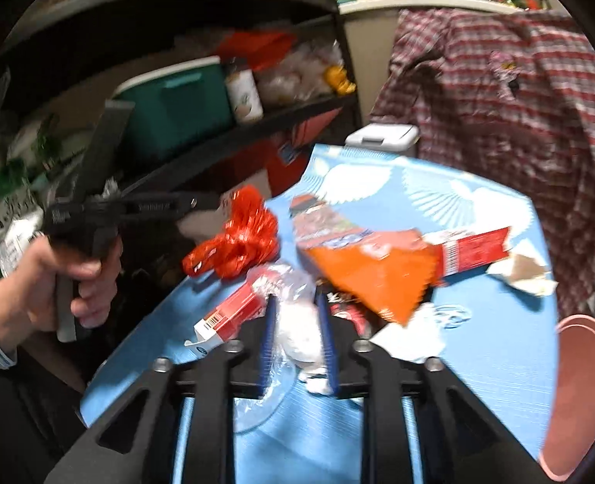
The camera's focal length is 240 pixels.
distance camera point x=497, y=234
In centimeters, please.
About 20.2 centimetres.
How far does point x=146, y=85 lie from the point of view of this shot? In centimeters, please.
About 26.3 centimetres.
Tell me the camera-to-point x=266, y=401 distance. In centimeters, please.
About 16.8 centimetres.
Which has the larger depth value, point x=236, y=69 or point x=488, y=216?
Point x=236, y=69.
